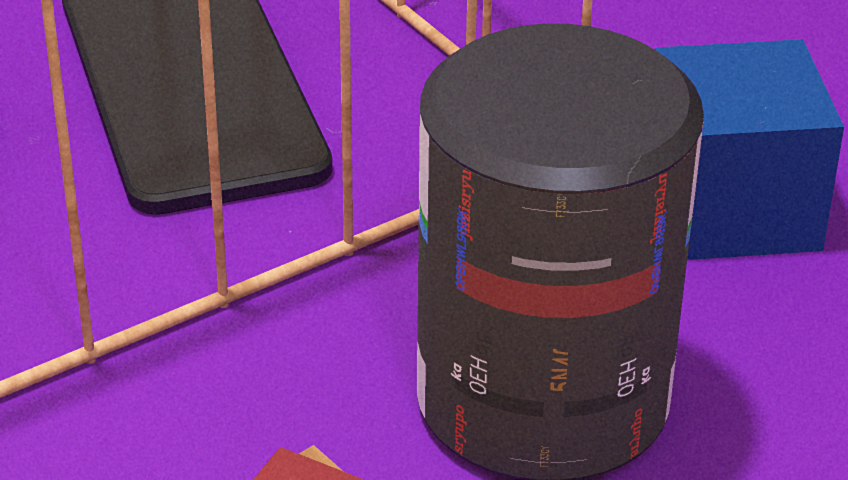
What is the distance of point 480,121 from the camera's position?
1.726 feet

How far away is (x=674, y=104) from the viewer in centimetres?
53.3

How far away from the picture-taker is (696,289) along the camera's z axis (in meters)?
0.65

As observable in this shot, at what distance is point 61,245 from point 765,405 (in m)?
0.23

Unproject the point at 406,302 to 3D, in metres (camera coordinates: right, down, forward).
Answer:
(-0.005, 0.019, 0.640)

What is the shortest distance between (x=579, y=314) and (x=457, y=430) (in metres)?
0.06

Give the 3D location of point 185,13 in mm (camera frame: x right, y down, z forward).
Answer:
(-87, -83, 752)

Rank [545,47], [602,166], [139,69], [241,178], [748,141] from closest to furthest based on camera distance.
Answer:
[602,166] < [545,47] < [748,141] < [241,178] < [139,69]

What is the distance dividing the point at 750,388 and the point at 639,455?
49 mm

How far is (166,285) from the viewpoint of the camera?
0.65m

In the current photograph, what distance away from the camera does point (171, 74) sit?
72.1cm

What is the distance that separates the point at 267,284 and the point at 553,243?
14.6 centimetres

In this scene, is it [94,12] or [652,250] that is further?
[94,12]

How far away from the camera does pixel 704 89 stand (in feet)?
2.12

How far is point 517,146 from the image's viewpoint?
51.8cm

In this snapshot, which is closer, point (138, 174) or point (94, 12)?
point (138, 174)

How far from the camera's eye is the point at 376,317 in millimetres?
634

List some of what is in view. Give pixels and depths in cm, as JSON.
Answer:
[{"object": "can", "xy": [553, 247], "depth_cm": 52.2}]
